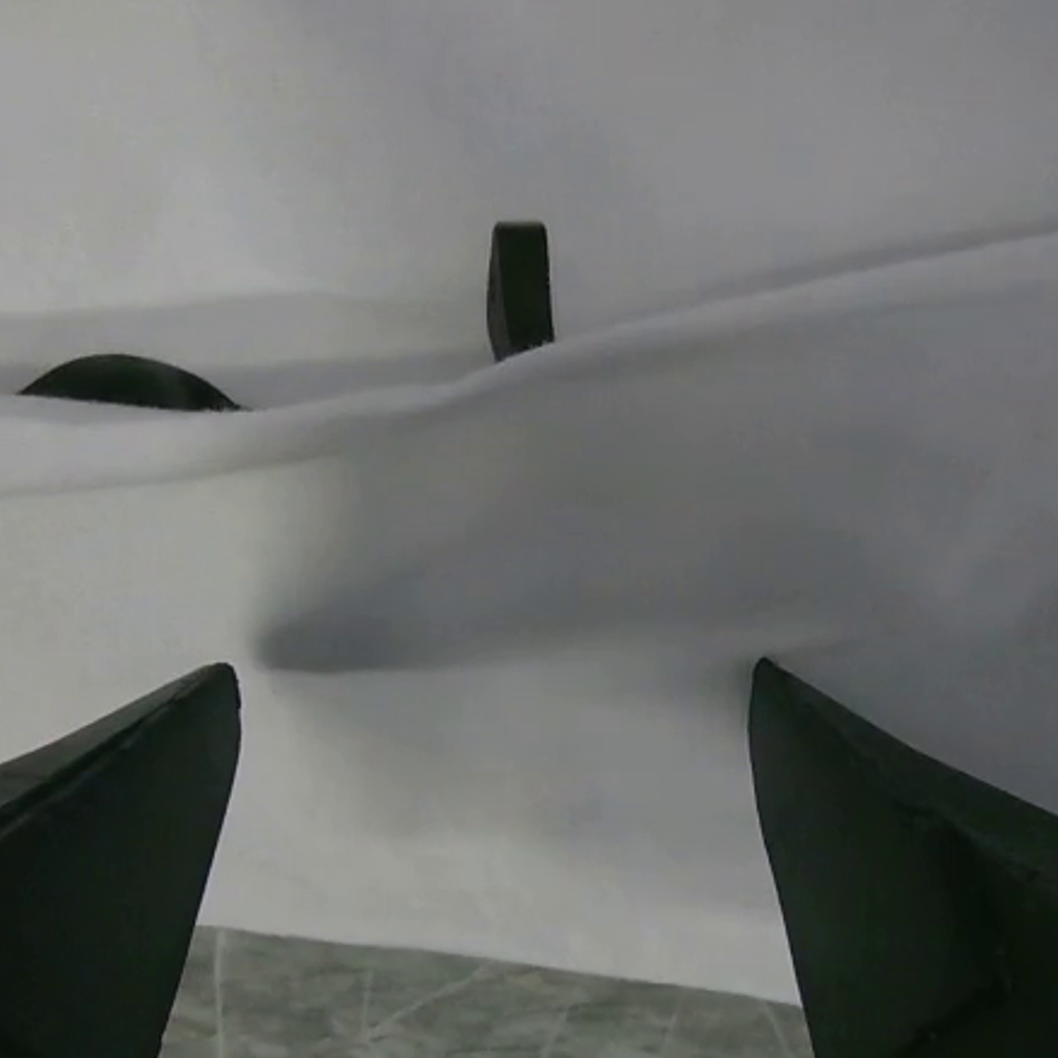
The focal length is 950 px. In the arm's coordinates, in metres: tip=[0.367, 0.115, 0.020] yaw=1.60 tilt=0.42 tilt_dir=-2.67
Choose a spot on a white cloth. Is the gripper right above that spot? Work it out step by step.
White cloth: pixel (897, 410)
Going straight down, the gripper lands at: (500, 662)
Error right in the image ≈ 0.055 m
Error up in the image ≈ 0.046 m
Image right, in the arm's axes = (cos(yaw), sin(yaw)) = (cos(1.60), sin(1.60)) = (-0.029, 1.000)
Image up, in the arm's axes = (-sin(yaw), cos(yaw)) = (-1.000, -0.029)
Move = error right * image right + error up * image up = 0.055 * (-0.029, 1.000) + 0.046 * (-1.000, -0.029) = (-0.048, 0.054) m
Target = tip + move = (0.367, 0.115) + (-0.048, 0.054) = (0.319, 0.169) m
Length of the move = sqrt((-0.048)^2 + 0.054^2) = 0.072 m
Lined up (within 0.02 m)? 0.072 >= 0.02, so no
